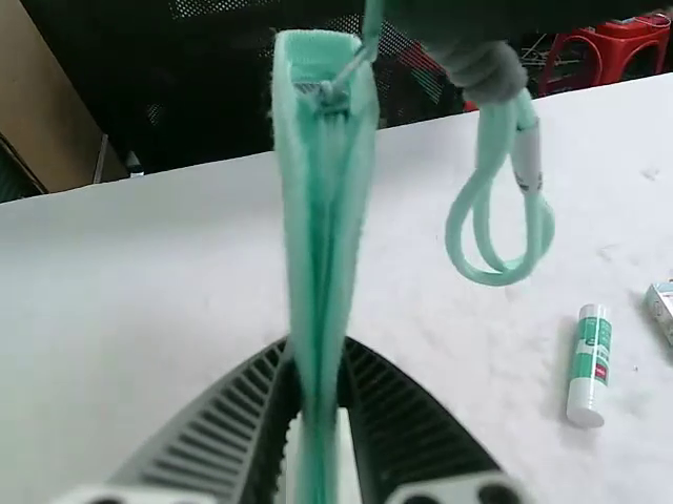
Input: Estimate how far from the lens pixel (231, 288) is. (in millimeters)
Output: 362
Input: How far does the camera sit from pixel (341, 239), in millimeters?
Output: 118
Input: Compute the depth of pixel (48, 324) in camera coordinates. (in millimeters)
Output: 348
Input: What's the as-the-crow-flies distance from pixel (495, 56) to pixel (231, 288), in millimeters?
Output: 275
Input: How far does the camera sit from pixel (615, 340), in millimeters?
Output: 310
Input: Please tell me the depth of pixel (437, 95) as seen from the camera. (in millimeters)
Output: 615
